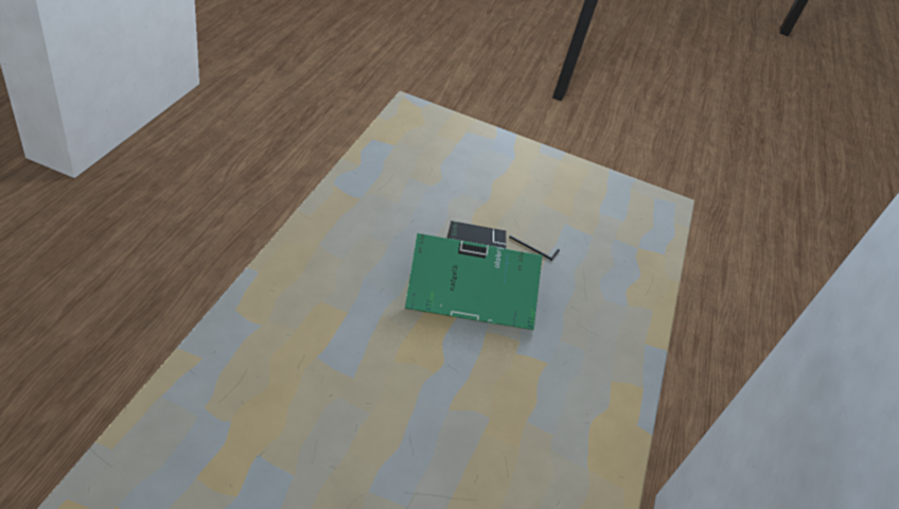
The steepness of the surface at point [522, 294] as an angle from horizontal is 31°.
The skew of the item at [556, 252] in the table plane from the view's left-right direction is 31°.
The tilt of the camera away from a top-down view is 47°.
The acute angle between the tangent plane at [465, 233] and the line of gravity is 90°.
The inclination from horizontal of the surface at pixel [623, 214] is 0°.
